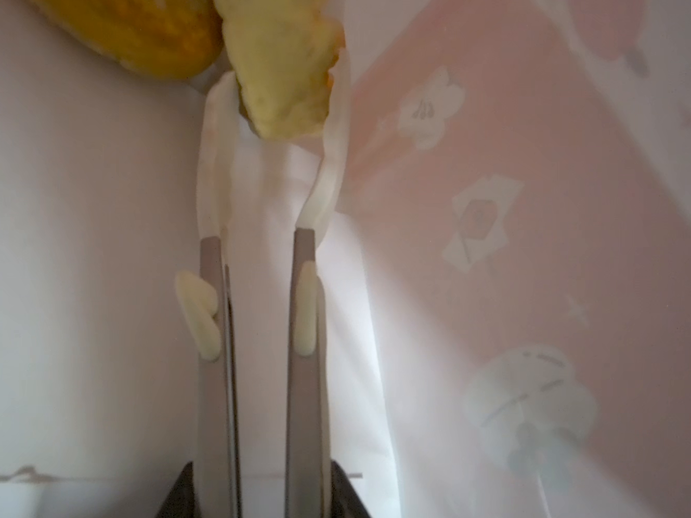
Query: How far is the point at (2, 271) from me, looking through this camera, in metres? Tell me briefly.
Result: The distance between the lens and the point at (2, 271) is 0.07 metres.
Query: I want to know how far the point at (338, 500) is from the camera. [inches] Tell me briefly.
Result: The distance from the camera to the point at (338, 500) is 3 inches.
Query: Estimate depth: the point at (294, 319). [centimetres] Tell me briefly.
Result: The z-distance from the camera to the point at (294, 319) is 9 centimetres.
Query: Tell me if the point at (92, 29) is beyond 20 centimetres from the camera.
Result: No
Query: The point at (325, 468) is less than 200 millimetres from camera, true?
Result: Yes
